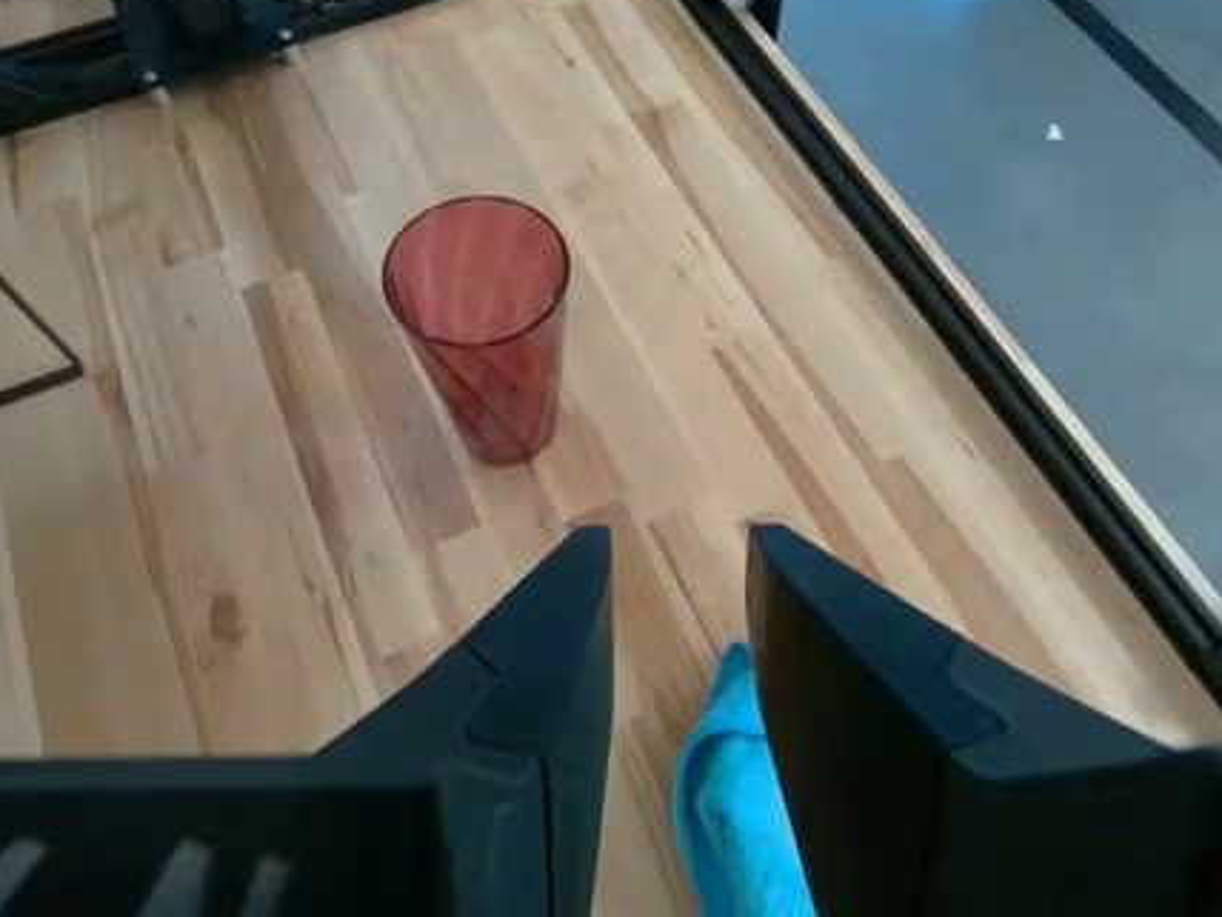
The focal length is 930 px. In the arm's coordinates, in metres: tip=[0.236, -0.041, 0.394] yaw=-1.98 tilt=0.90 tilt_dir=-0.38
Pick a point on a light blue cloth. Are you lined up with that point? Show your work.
Light blue cloth: pixel (735, 829)
Going straight down, the gripper lands at: (650, 868)
Gap right in the image ≈ 0.038 m
Gap up in the image ≈ 0.012 m
Image right, in the arm's axes = (cos(yaw), sin(yaw)) = (cos(-1.98), sin(-1.98)) = (-0.398, -0.917)
Image up, in the arm's axes = (-sin(yaw), cos(yaw)) = (0.917, -0.398)
Move = gap right × image right + gap up × image up = 0.038 × (-0.398, -0.917) + 0.012 × (0.917, -0.398) = (-0.004, -0.040) m
Goal = tip + move = (0.236, -0.041) + (-0.004, -0.040) = (0.232, -0.081) m
Length of the move = √((-0.004)² + (-0.040)²) = 0.040 m
Lined up (within 0.02 m)? 0.040 ≥ 0.02, so no
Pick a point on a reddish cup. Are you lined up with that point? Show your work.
Reddish cup: pixel (475, 264)
Going straight down, the gripper lands at: (650, 868)
Gap right in the image ≈ -0.087 m
Gap up in the image ≈ 0.274 m
Image right, in the arm's axes = (cos(yaw), sin(yaw)) = (cos(-1.98), sin(-1.98)) = (-0.398, -0.917)
Image up, in the arm's axes = (-sin(yaw), cos(yaw)) = (0.917, -0.398)
Move = gap right × image right + gap up × image up = -0.087 × (-0.398, -0.917) + 0.274 × (0.917, -0.398) = (0.286, -0.029) m
Goal = tip + move = (0.236, -0.041) + (0.286, -0.029) = (0.522, -0.070) m
Length of the move = √(0.286² + (-0.029)²) = 0.287 m
Lined up (within 0.02 m)? 0.287 ≥ 0.02, so no
